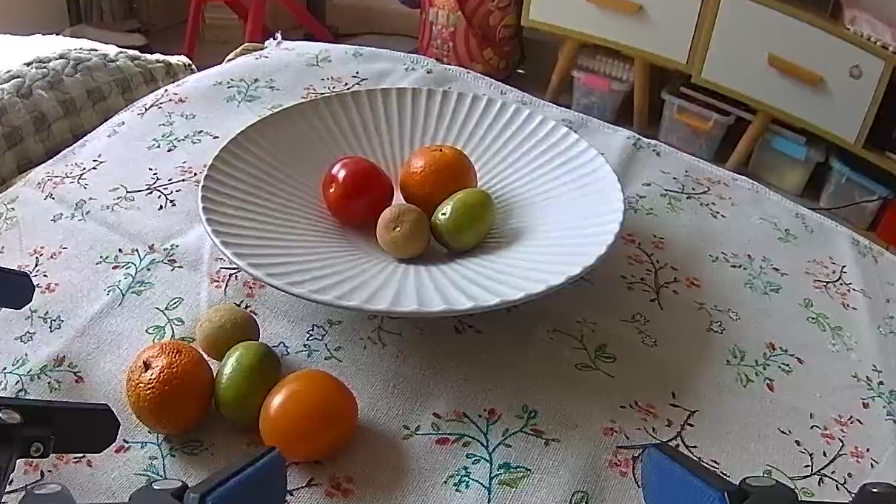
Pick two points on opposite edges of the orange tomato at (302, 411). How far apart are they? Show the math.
Physical size: about 3.2 cm
Edge pixels: (276, 385), (341, 450)
Size in the image = sqrt((341 - 276)^2 + (450 - 385)^2) = 92 px
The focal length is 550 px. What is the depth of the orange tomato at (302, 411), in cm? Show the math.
Depth = focal length * physical size / size in the image = 550 * 3.2 / 92 = 19.1 cm
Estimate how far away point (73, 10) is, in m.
1.259
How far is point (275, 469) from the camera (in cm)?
11.3
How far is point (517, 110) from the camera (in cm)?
32.8
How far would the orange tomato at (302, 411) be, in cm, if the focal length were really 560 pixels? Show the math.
Depth = focal length * physical size / size in the image = 560 * 3.2 / 92 = 19.5 cm
